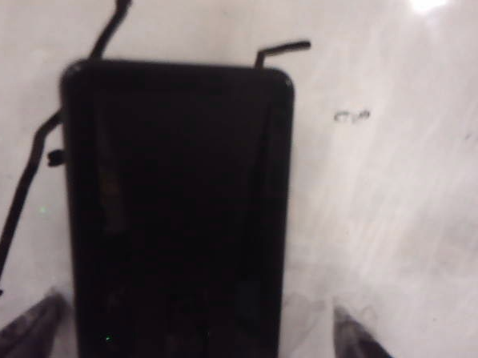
Find the depth of the black eraser seen at <178, 206>. In centimetres, please. No need to be exact. Digits only.
10
If the hand keeps moving straight where it points, how far until the fingertips are level with the glossy whiteboard seen at <381, 213> (centimetres)? No need to be exact. Digits only.
4
Sideways move to line up with the glossy whiteboard seen at <381, 213>, please. In centimetres, please. No need to be exact. Digits only. Count right as positive.
6
What two moves in the plane at right angles to the fingers would put the TCP in line with the black eraser seen at <178, 206> (centimetres)? No need to be exact. Digits only. Count right and down as positive.
[0, -2]
